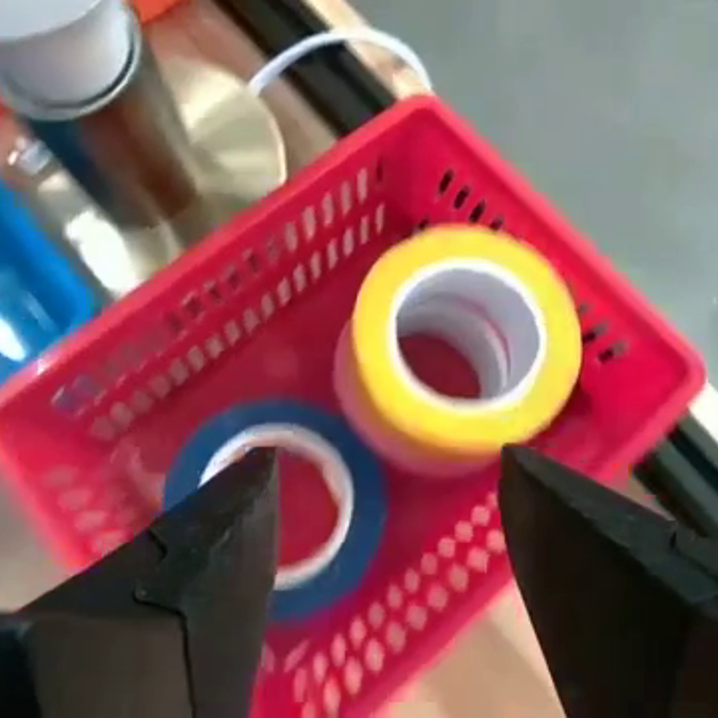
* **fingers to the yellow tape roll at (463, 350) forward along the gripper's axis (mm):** 103
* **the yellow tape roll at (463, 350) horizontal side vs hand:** right
